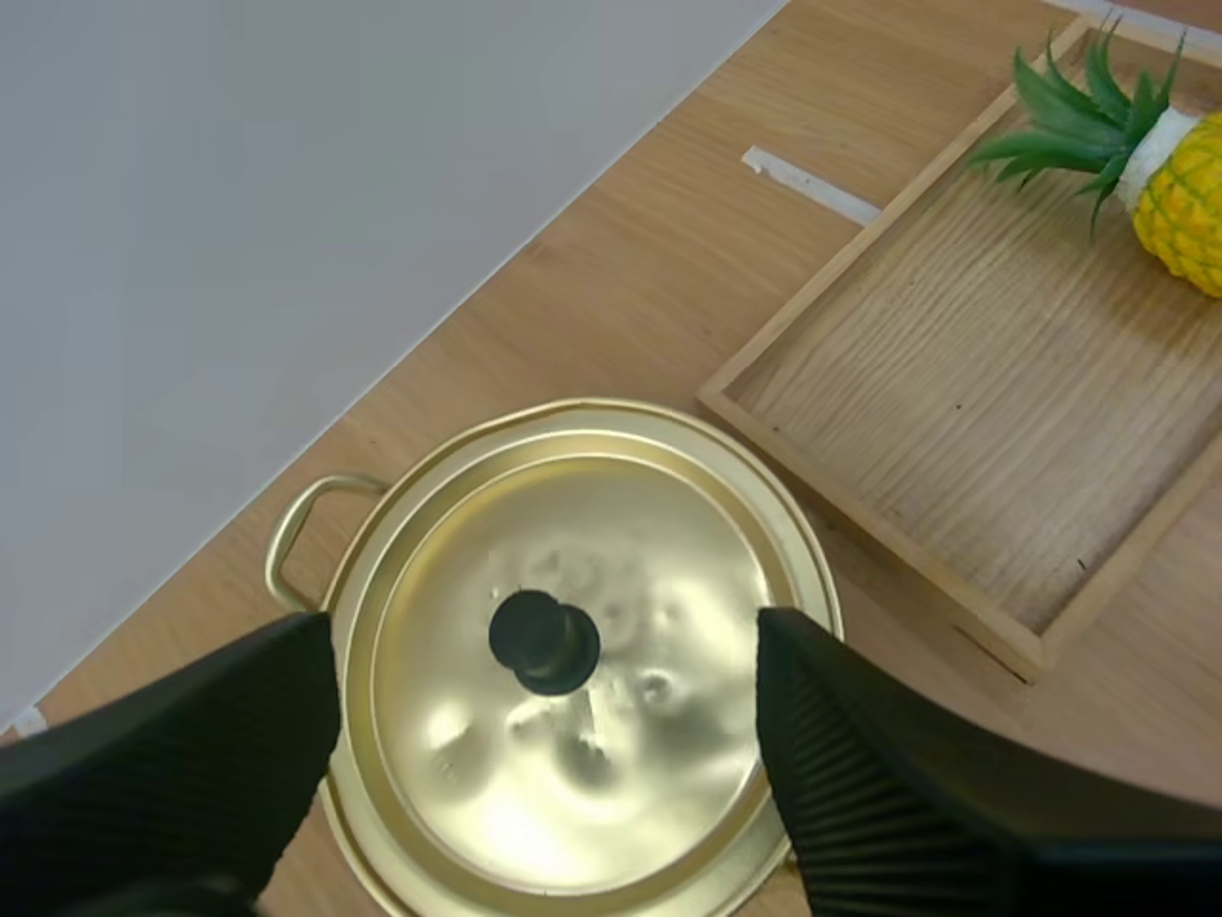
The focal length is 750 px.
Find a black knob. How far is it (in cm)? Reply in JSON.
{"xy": [543, 639], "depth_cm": 20.1}
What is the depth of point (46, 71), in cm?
21.8
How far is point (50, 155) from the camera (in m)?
0.230
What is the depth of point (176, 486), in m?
0.336
